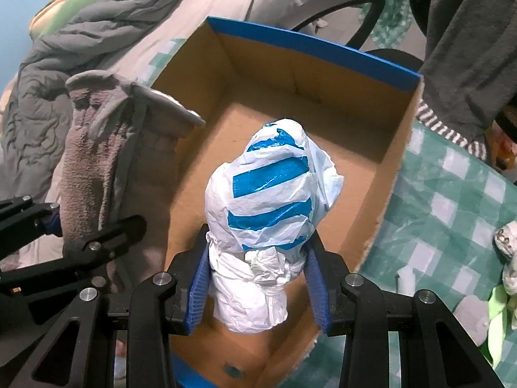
Quick check: width of the white bag at x=267, y=200, in inches? Leave out the unit.
1.6
Find the distance between the cardboard box at x=244, y=75 and the camera. Report lengths in inches. Leave out the unit.
12.6
Please determine how far apart the cardboard box at x=244, y=75 and the white bag at x=267, y=200 are. Report lengths in inches. Leave out the unit.
10.9
